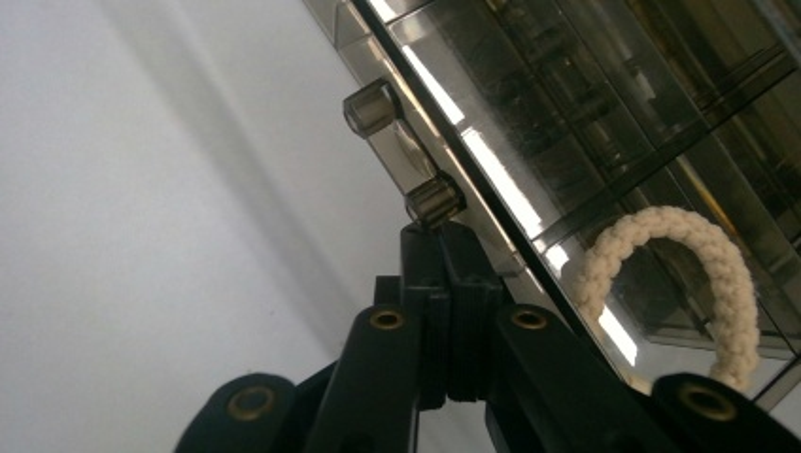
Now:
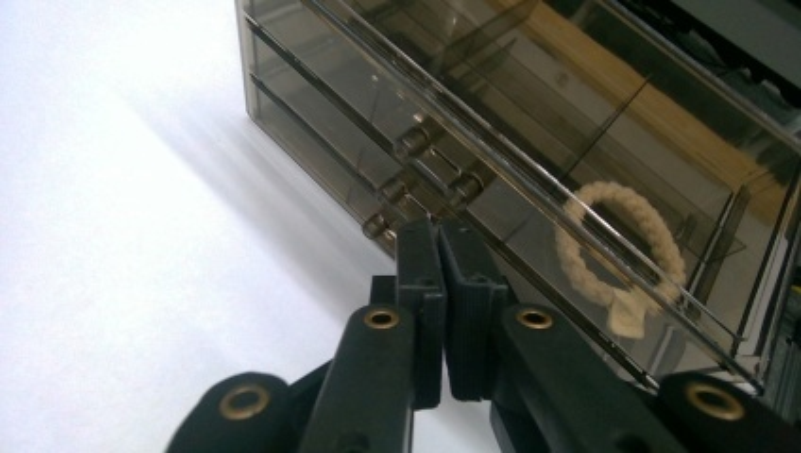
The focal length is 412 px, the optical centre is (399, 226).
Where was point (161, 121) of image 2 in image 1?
out of view
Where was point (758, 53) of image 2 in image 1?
out of view
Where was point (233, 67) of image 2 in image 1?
out of view
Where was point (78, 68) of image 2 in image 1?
out of view
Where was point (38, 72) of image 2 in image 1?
out of view
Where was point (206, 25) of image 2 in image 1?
out of view
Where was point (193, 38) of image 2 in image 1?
out of view
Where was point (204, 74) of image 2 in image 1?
out of view
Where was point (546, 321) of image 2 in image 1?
on the gripper
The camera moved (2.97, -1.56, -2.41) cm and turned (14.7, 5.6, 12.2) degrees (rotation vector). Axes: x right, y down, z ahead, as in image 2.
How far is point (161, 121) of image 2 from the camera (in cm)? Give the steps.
In image 1: out of view, so can't triangulate
Depth ≈ 22.6 cm
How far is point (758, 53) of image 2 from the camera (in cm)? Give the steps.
In image 1: out of view, so can't triangulate
Depth ≈ 122.2 cm
